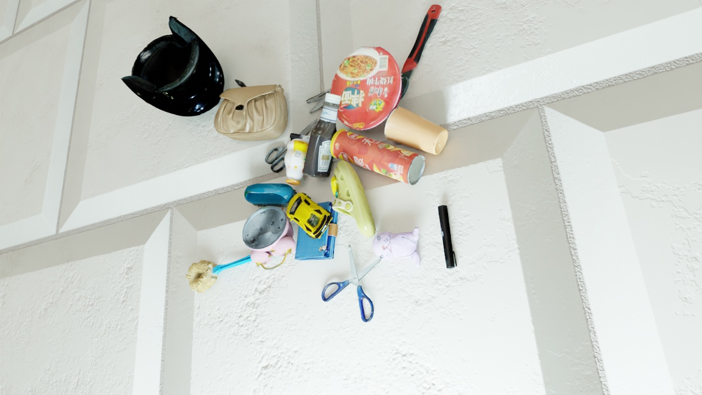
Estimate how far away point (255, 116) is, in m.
1.276
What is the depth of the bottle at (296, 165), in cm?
122.9
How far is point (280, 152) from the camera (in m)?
1.276
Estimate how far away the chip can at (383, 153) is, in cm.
112.8
